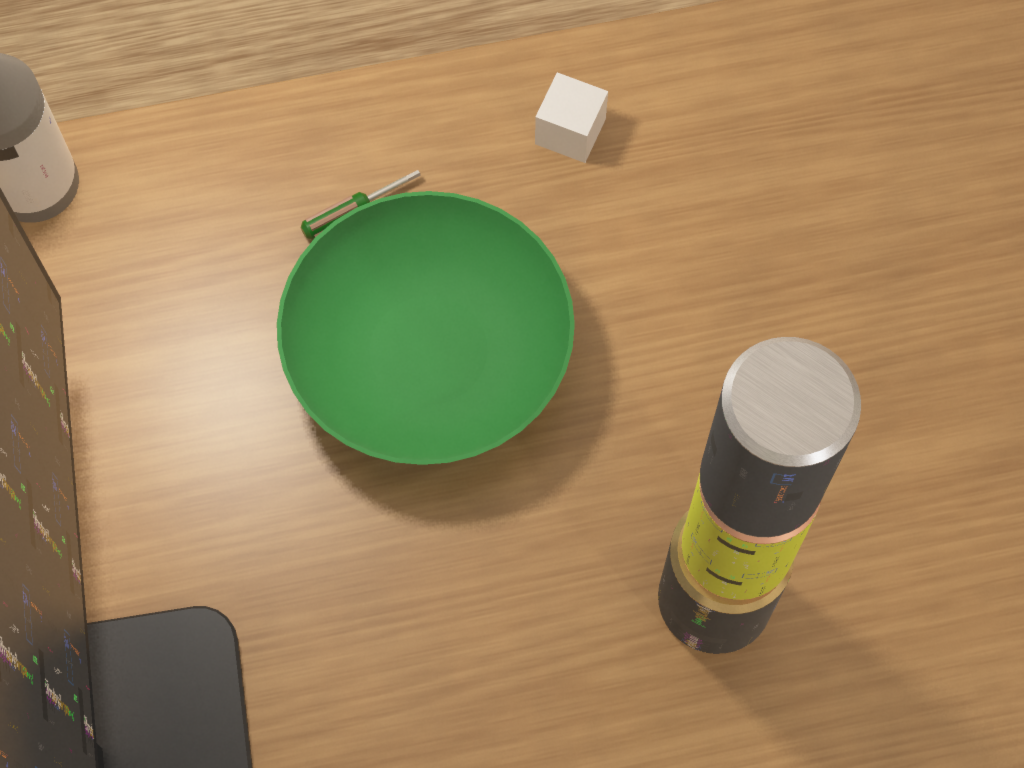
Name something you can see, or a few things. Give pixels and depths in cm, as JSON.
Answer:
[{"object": "cube", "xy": [571, 117], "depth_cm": 129.0}, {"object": "can", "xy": [778, 435], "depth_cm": 86.8}]

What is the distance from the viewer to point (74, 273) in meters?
1.290

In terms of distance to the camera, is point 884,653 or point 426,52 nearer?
point 884,653

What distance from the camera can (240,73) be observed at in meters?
2.363

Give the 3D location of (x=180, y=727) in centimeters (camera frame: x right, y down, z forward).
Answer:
(-20.8, 21.6, 116.2)

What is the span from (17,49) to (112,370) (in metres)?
1.244

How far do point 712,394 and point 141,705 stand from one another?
42.7 centimetres

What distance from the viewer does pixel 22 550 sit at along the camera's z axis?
969 mm

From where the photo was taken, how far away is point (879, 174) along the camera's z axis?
131.8 centimetres

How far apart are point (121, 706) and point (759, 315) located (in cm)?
49.9

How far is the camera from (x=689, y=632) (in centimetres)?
115.7

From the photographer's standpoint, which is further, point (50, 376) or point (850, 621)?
point (850, 621)

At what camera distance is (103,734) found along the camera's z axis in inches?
45.70

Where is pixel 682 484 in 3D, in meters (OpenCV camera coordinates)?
(0.113, 0.067, 1.232)

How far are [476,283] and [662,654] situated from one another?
286 millimetres

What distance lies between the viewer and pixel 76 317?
127.7cm

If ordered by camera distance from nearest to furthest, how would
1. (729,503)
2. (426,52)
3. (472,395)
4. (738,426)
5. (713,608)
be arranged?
1. (738,426)
2. (729,503)
3. (713,608)
4. (472,395)
5. (426,52)

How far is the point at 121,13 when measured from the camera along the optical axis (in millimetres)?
2396
